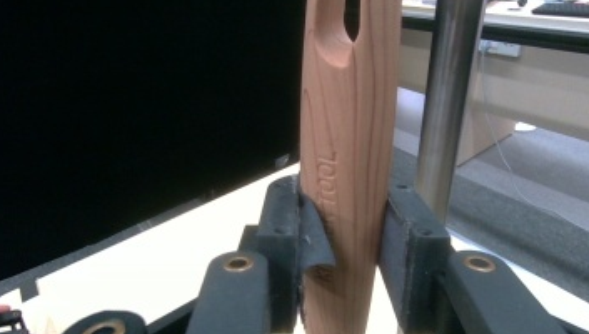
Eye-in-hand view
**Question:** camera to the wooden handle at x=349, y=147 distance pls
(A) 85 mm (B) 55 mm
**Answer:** (A)

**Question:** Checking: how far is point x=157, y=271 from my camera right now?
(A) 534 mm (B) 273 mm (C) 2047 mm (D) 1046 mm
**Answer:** (A)

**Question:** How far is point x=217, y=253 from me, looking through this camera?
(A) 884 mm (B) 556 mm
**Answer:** (B)

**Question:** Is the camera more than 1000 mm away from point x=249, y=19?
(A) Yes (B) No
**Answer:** (B)

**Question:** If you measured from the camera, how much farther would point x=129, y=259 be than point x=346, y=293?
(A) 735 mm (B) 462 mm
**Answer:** (B)

